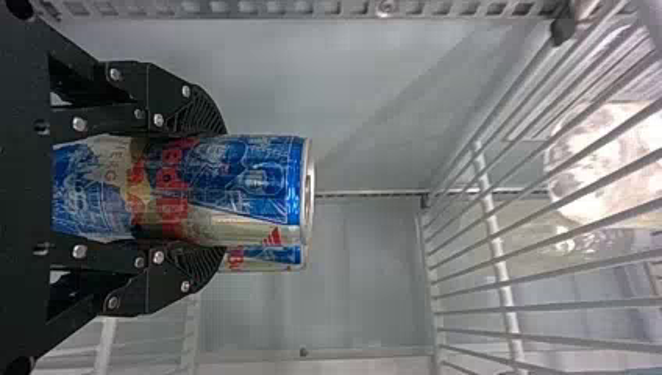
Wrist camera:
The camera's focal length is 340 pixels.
The vector from the can at (x=258, y=180) to the surface at (x=478, y=153) has a length of 200 millimeters.
Of the surface at (x=484, y=241) and the can at (x=258, y=180), the one in front from the camera's view is the can at (x=258, y=180).
The camera is separated from the surface at (x=258, y=335) by 406 millimeters.
From the viewpoint of this photo, the surface at (x=320, y=333) is 408 millimeters away.
The distance between the lens and the surface at (x=383, y=213) is 455 millimeters.
In the comparison between the surface at (x=185, y=282) and the surface at (x=466, y=150), the closer to the camera is the surface at (x=185, y=282).
Along the camera's viewing axis, the surface at (x=478, y=153) is 275 millimeters out.
